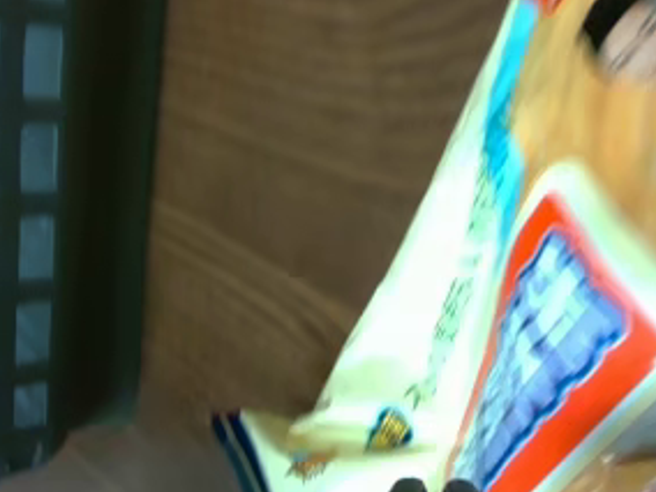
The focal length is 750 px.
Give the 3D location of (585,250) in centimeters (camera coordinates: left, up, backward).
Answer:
(-4.6, -0.1, -12.9)

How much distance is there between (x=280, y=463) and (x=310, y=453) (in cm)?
1.0

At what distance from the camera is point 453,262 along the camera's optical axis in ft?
0.589

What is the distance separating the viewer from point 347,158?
244 mm

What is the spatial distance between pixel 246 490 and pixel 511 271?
129mm

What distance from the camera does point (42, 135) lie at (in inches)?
11.93

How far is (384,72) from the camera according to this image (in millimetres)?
228

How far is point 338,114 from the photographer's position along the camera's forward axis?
0.810 feet

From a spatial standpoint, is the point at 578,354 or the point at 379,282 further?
the point at 379,282

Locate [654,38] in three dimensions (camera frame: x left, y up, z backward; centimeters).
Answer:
(-5.7, 3.7, -12.5)

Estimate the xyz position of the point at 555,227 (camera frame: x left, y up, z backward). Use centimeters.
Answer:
(-4.3, 0.3, -13.7)

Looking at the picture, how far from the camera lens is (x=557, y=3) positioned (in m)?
0.146

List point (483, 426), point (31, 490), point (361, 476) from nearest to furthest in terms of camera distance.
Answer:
1. point (483, 426)
2. point (361, 476)
3. point (31, 490)

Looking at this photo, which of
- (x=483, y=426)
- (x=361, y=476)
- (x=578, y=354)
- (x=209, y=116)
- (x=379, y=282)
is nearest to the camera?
(x=578, y=354)

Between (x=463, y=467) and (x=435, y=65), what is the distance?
111 millimetres

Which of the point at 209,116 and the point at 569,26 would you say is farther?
the point at 209,116

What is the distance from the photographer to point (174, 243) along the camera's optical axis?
13.33 inches

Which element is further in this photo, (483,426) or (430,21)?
(430,21)

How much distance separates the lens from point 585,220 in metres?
0.130

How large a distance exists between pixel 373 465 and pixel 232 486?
0.125 metres

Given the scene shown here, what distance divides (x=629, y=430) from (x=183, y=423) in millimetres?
253

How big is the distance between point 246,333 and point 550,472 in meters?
0.181

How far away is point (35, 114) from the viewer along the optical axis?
300 millimetres
